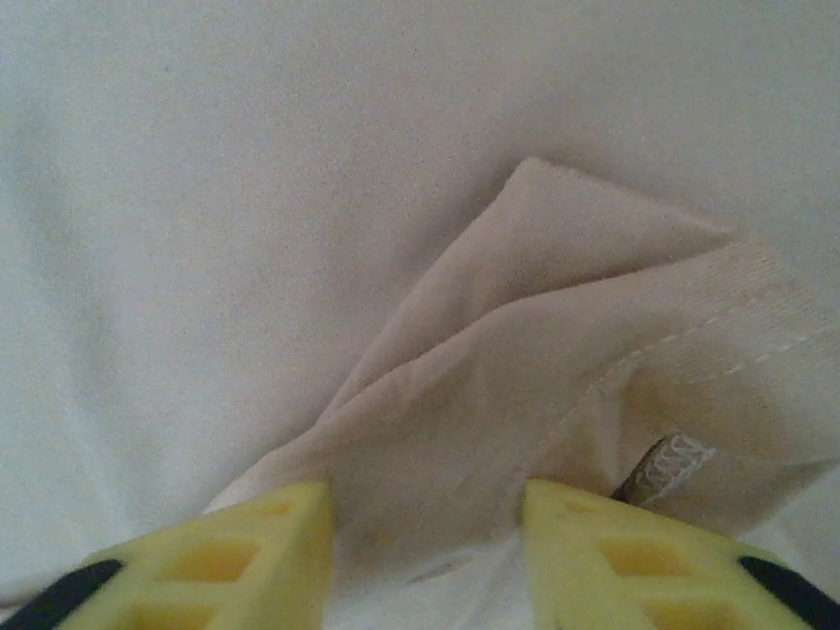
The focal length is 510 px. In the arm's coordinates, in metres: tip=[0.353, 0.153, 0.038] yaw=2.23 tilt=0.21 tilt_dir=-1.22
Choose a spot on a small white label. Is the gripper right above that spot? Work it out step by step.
Small white label: at (670, 462)
Going straight down, the gripper lands at: (430, 492)
Gap right in the picture ≈ 0.042 m
Gap up in the picture ≈ 0.010 m
Picture right, in the arm's axes = (cos(yaw), sin(yaw)) = (cos(2.23), sin(2.23)) = (-0.612, 0.790)
Picture up, in the arm's axes = (-sin(yaw), cos(yaw)) = (-0.790, -0.612)
Move = gap right * picture right + gap up * picture up = 0.042 * (-0.612, 0.790) + 0.010 * (-0.790, -0.612) = (-0.034, 0.027) m
Goal = tip + move = (0.353, 0.153) + (-0.034, 0.027) = (0.319, 0.180) m
Length of the move = sqrt((-0.034)^2 + 0.027^2) = 0.043 m
Lined up (within 0.02 m)? 0.043 >= 0.02, so no
